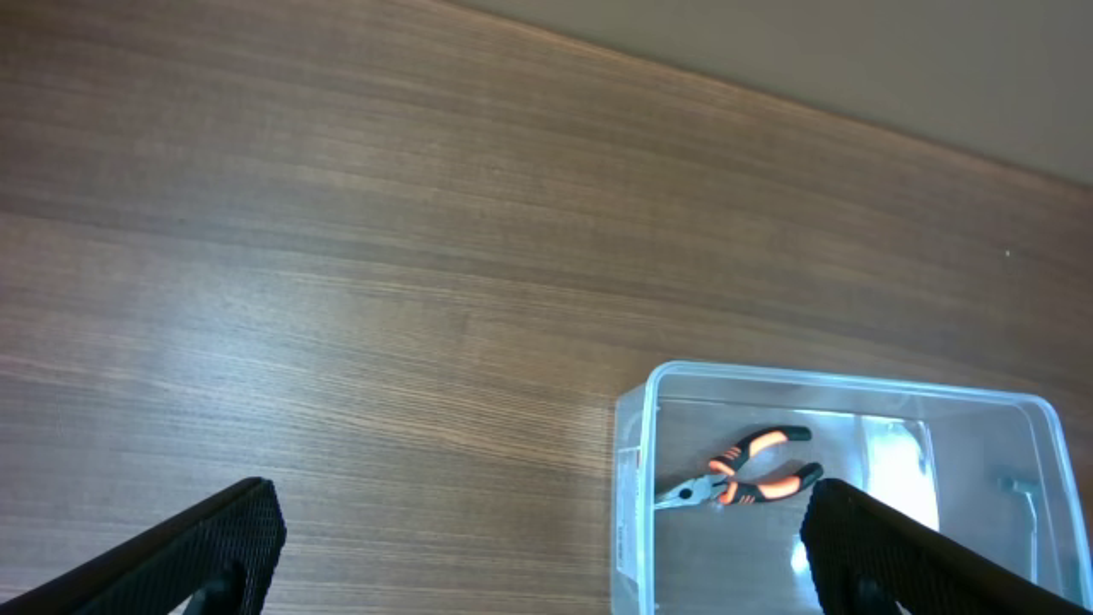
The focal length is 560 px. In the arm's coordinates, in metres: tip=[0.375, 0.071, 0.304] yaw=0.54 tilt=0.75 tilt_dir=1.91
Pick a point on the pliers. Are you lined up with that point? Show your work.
Pliers: at (719, 486)
Where the gripper would land if lowered straight down: (464, 474)
Offset right in the picture ≈ 0.192 m
Offset up in the picture ≈ -0.008 m
Picture right, in the arm's axes = (cos(yaw), sin(yaw)) = (cos(0.54), sin(0.54)) = (0.858, 0.514)
Picture up, in the arm's axes = (-sin(yaw), cos(yaw)) = (-0.514, 0.858)
Move = offset right × picture right + offset up × picture up = 0.192 × (0.858, 0.514) + (-0.008) × (-0.514, 0.858) = (0.169, 0.092) m
New position = tip + move = (0.375, 0.071) + (0.169, 0.092) = (0.544, 0.163) m
Distance to move = √(0.169² + 0.092²) = 0.192 m
Lined up (within 0.02 m)? 0.192 ≥ 0.02, so no
